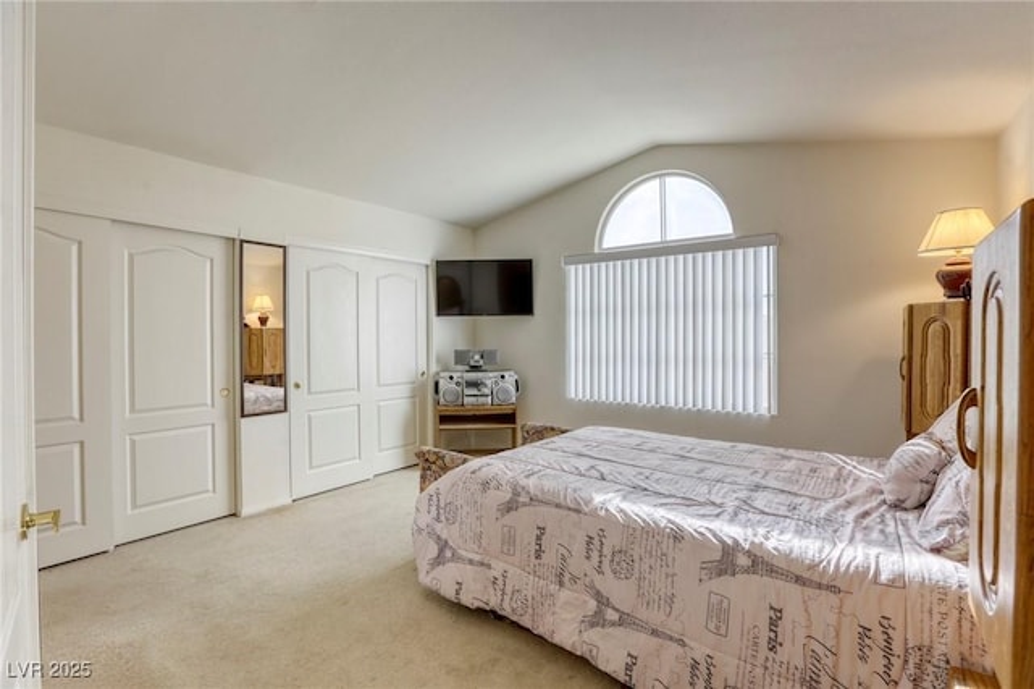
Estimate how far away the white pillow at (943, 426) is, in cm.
189.2
